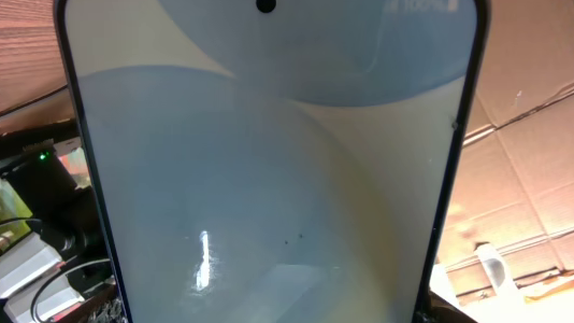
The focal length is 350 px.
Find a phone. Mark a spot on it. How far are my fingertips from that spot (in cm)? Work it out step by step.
Where the fingertips would meet: at (273, 303), depth ≈ 9.5 cm
Phone: at (272, 99), depth ≈ 6.7 cm
Forward = object depth - fingertip depth = 6.7 - 9.5 = -2.8 cm
Right of the fingertips ≈ 0.0 cm
Down from the fingertips ≈ -4.9 cm
Total distance = √(forward² + right² + down²) = √((-2.8)² + 0.0² + (-4.9)²) = 5.6 cm
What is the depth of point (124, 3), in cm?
6.0
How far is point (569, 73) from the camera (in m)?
0.713
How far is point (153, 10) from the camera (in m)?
0.060
